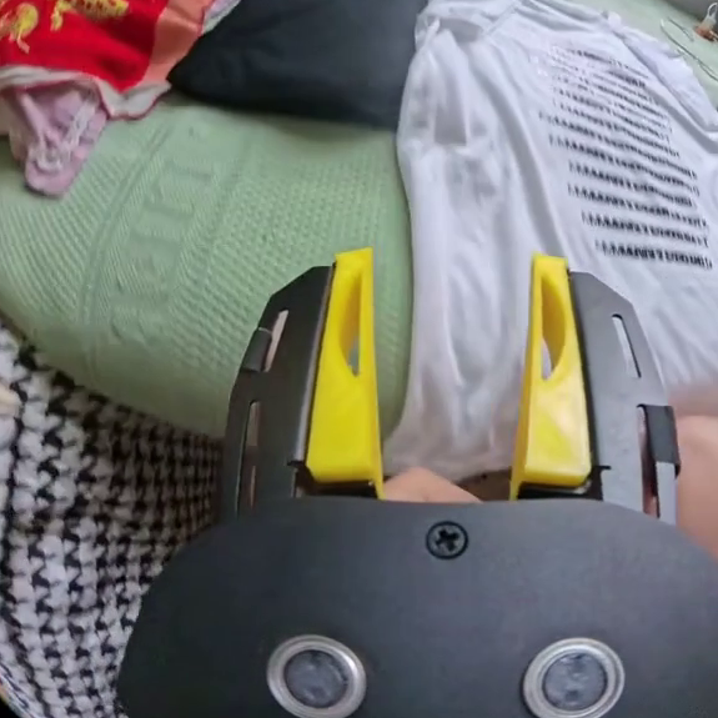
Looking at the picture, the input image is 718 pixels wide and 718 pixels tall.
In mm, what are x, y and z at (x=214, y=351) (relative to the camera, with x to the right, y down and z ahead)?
(-92, -2, 220)

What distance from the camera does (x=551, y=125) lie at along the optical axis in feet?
0.805

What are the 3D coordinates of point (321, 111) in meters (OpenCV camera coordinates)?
(-0.041, -0.195, 0.241)

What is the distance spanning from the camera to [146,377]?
0.224 metres

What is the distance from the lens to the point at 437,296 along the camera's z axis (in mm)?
218

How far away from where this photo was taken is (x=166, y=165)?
23.0 centimetres

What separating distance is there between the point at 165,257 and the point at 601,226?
0.345m

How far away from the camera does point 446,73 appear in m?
0.230

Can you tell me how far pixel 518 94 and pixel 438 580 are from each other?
14.80 inches

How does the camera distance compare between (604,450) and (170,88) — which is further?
(170,88)

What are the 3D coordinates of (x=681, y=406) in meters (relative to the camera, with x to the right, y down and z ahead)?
(0.281, 0.062, 0.229)

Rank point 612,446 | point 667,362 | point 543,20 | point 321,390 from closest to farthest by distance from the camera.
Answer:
point 612,446 → point 321,390 → point 667,362 → point 543,20

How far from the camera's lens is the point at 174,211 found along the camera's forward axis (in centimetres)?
22.3

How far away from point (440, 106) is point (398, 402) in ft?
0.763

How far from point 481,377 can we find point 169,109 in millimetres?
342

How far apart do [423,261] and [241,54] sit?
0.880 ft

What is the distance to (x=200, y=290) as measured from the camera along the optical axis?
218 mm

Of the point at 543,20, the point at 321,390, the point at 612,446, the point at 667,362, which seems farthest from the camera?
the point at 543,20

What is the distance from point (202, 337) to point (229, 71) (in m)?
0.235

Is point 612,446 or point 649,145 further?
point 649,145

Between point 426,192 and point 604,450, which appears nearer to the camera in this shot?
point 604,450

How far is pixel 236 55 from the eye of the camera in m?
0.242

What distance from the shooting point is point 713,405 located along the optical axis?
22.6 centimetres
